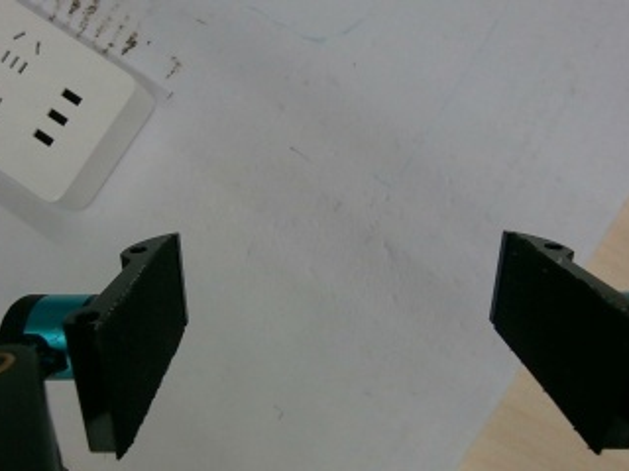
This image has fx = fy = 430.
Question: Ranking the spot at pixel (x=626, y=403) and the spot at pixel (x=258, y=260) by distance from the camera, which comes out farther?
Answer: I'd go with the spot at pixel (x=258, y=260).

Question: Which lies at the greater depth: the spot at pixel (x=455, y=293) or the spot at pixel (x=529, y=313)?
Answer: I think the spot at pixel (x=455, y=293).

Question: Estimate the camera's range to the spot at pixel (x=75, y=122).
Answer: Its depth is about 0.232m.

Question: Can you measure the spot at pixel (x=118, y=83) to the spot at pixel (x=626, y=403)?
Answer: About 0.255m.

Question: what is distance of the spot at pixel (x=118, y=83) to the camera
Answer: It's 0.234m away.

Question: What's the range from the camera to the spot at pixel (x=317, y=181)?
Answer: 0.261m or so.

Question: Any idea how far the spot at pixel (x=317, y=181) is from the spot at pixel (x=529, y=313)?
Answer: It comes to 0.181m.

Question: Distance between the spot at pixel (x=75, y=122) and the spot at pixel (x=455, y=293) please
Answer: 0.239m

